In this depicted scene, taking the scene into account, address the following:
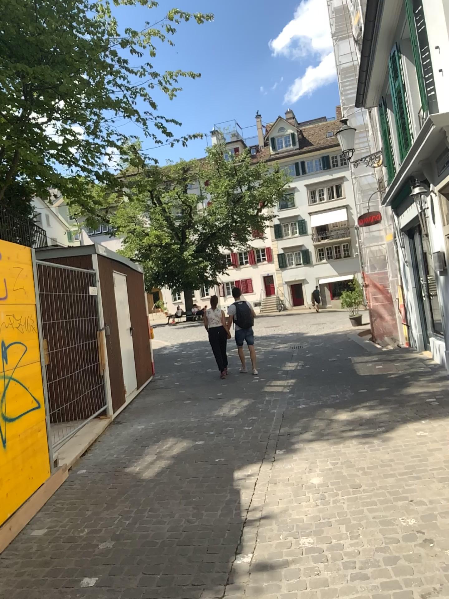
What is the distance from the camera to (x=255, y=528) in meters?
3.20

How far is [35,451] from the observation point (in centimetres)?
404

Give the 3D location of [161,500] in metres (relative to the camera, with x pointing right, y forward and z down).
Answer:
(-0.49, 3.88, 1.57)

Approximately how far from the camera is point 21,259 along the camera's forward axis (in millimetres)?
4051

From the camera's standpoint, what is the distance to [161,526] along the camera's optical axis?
344 centimetres

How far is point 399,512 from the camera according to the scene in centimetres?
306

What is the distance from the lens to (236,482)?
4.05 m

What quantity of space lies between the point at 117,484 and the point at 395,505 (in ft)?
7.70

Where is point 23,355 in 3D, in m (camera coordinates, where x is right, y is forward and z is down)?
(-1.58, 3.92, 0.45)

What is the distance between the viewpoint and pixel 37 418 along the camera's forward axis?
4117mm

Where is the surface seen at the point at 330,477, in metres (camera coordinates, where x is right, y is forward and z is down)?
(0.79, 3.80, 1.36)

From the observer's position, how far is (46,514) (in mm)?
3855

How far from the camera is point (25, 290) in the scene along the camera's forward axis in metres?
4.05

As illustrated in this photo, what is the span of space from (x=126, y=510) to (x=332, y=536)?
1623 mm
